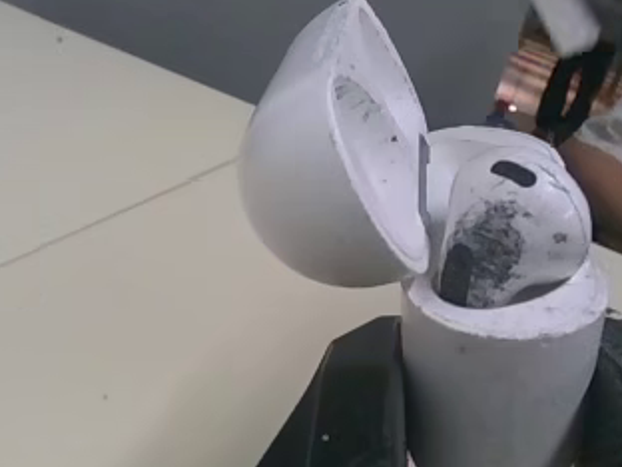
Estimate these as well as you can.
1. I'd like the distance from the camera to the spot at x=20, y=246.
I'd estimate 346 millimetres.
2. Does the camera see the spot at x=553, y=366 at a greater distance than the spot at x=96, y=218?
nope
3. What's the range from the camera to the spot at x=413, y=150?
Somewhere near 77 millimetres.
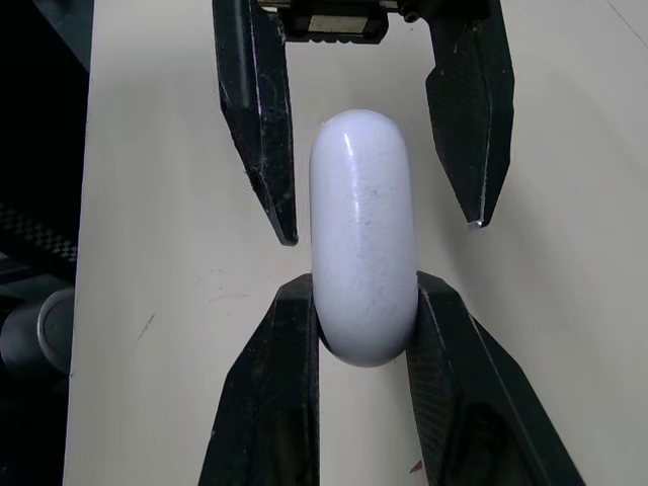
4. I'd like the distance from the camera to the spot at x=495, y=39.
I'd estimate 103 millimetres.
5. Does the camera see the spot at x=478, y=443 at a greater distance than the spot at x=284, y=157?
nope
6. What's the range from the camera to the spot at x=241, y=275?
Somewhere near 225 millimetres.
